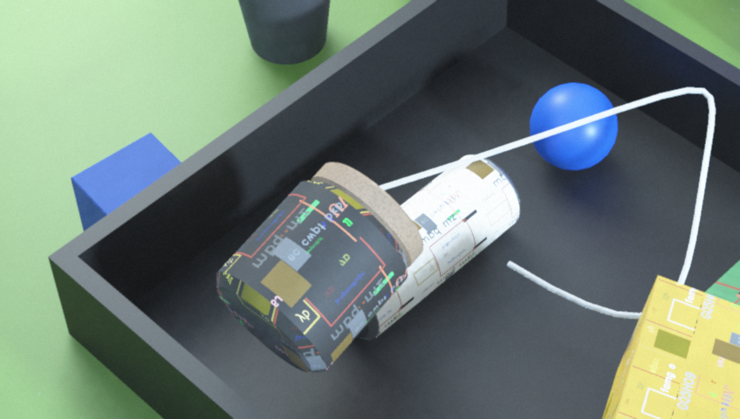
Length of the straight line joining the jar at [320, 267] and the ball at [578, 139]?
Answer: 0.241m
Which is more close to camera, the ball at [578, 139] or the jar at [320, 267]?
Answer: the jar
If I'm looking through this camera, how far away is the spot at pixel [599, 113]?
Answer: 1.038m
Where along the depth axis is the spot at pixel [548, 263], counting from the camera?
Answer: 1.056m
